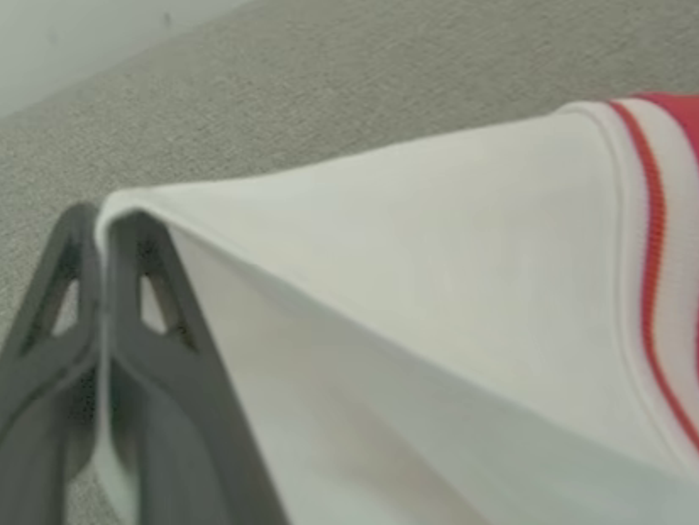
Q: What is the direct line distance between the surface at <430, 12> and the surface at <376, 48>? (in centimetres)
A: ~3.4 centimeters
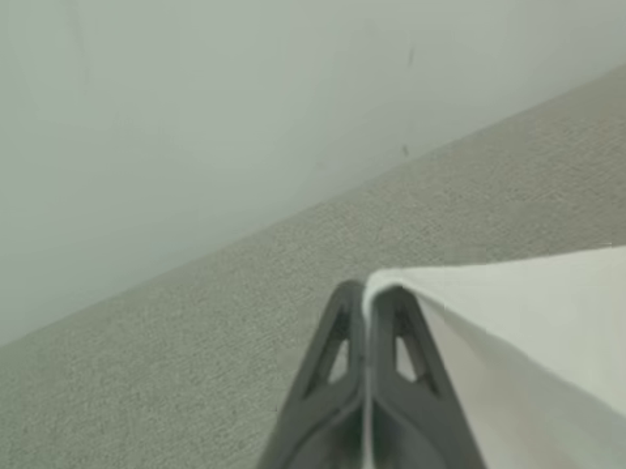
Q: What is the direct line distance between the surface at <607, 144> and the surface at <88, 210>? (in centimetres)
A: ~41.5 centimeters
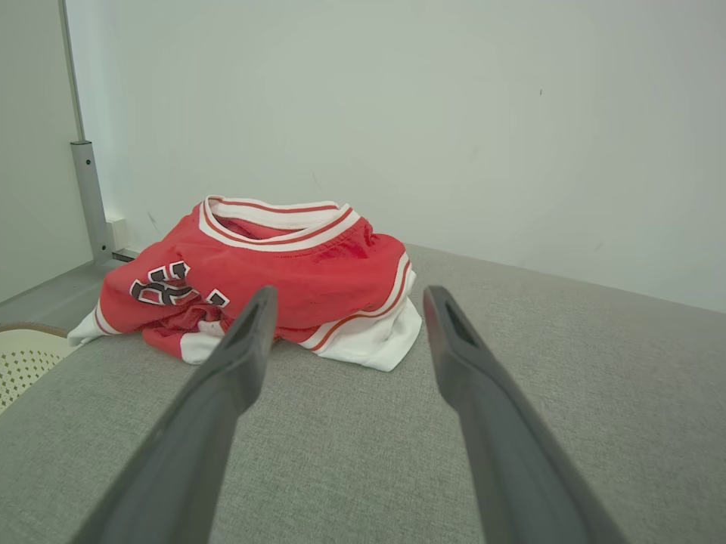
Q: What is the direct line distance between the surface at <629, 483> and the surface at <240, 384>? (in centimetres)
A: ~24.4 centimeters
